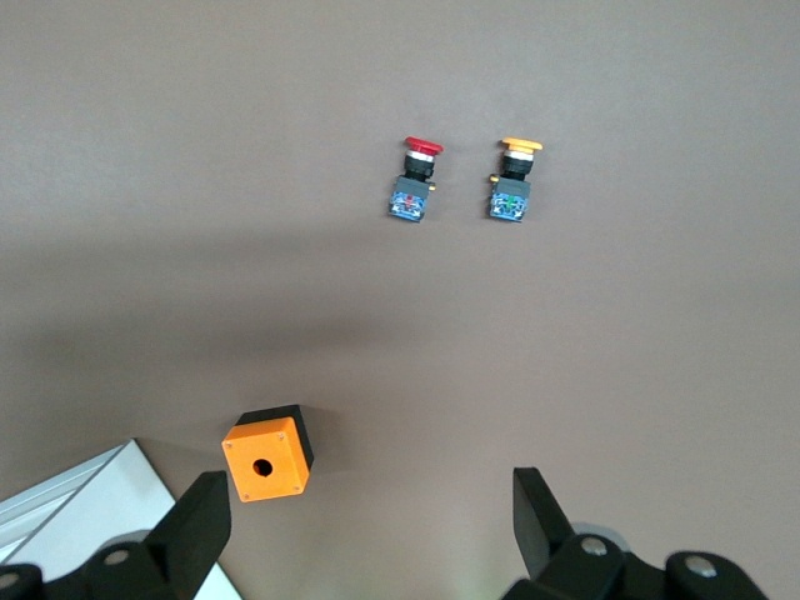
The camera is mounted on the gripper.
In a swap of the orange cube @ (264,453) and the red button @ (415,176), is the red button @ (415,176)'s trip across the image toward the left or right? -> left
From the camera's viewpoint, should the orange cube @ (264,453) be moved right or left to close the sideways gap to the red button @ (415,176)? -> right
In a coordinate system for this image where y increases upward, would the orange cube @ (264,453) get a higher y value than the red button @ (415,176)? -> no
